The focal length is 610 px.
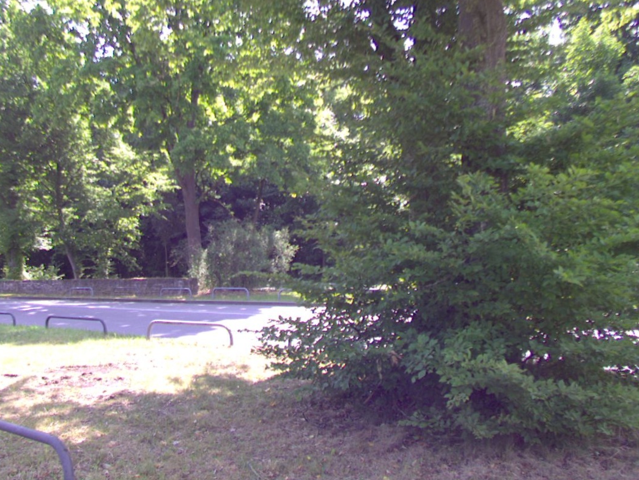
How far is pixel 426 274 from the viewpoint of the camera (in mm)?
4797

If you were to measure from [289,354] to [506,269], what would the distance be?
429cm

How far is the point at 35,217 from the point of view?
30525 mm

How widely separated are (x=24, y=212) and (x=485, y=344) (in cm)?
3243

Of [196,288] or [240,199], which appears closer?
[196,288]

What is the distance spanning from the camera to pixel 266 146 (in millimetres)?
25842

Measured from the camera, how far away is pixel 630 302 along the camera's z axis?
13.6 ft

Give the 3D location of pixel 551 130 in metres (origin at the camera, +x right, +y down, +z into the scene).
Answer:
(2.00, -0.92, 5.81)

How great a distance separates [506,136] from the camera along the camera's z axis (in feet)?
15.8

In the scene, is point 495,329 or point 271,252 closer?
point 495,329

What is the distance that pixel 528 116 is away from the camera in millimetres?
4713

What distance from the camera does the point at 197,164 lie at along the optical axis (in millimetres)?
27993

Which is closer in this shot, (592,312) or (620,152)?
(592,312)

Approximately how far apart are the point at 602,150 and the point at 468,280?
133 centimetres

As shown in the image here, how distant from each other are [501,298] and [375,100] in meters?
1.63

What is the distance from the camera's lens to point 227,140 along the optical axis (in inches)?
945

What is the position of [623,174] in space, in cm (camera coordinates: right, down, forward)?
(220, -46, 496)

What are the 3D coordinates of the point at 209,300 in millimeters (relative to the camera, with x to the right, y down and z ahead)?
(-4158, 2225, 22616)

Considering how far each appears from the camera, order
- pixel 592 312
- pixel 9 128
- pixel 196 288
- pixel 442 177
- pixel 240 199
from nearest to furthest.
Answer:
pixel 592 312 → pixel 442 177 → pixel 196 288 → pixel 9 128 → pixel 240 199

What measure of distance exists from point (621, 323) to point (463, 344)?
3.32 feet

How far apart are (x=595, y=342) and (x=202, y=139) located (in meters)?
21.1

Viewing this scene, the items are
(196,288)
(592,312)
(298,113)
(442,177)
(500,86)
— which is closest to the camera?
(592,312)

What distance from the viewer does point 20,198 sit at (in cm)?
2982
